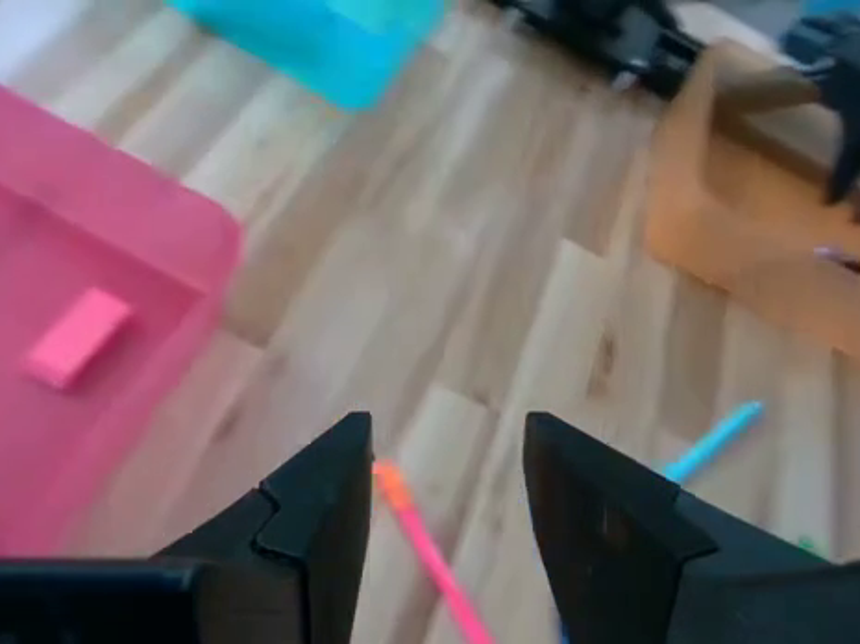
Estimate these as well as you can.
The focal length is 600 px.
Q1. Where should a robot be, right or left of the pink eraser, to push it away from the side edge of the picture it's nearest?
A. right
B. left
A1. B. left

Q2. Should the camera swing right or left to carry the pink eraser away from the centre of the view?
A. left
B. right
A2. B. right

